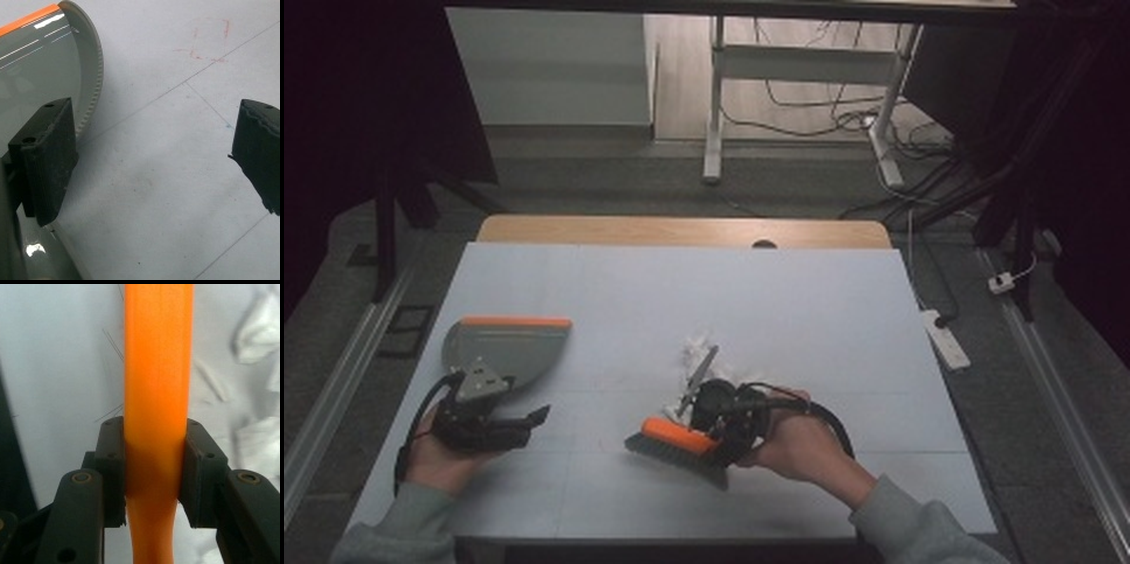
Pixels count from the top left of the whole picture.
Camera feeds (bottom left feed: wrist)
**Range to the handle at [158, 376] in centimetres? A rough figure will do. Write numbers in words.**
eight centimetres

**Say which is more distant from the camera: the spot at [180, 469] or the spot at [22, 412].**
the spot at [22, 412]

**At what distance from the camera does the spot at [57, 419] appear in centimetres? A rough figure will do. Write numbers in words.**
sixteen centimetres

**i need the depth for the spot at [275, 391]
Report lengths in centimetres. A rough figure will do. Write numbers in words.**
fifteen centimetres

